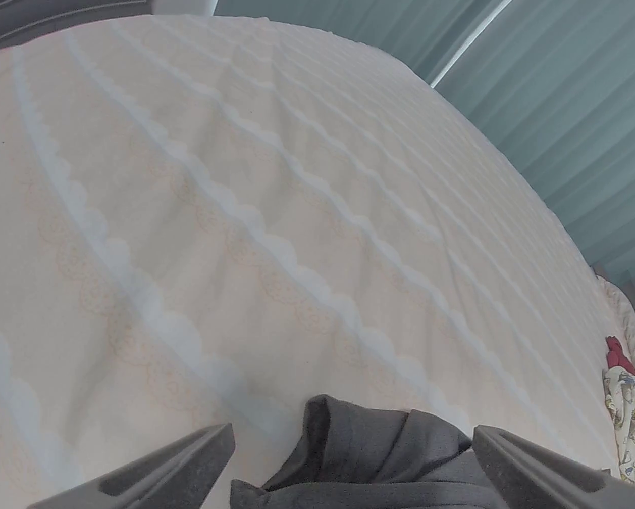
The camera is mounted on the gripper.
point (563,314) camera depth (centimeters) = 36
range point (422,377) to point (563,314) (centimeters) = 44
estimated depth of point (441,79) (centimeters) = 114
